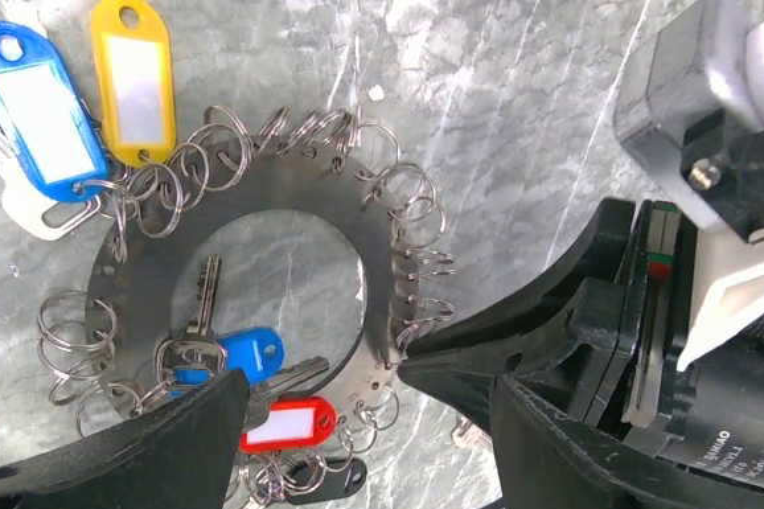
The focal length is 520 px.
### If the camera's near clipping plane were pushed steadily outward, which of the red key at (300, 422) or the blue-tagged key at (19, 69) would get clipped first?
The blue-tagged key

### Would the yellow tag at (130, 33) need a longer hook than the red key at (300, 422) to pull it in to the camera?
No

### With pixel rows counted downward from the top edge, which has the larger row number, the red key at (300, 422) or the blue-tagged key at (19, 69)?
The red key

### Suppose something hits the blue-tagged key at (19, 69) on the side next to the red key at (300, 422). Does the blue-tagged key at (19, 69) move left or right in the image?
Left

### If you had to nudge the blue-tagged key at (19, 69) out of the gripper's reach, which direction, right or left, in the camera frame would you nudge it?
Left

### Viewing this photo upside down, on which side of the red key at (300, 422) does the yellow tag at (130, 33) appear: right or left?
Right

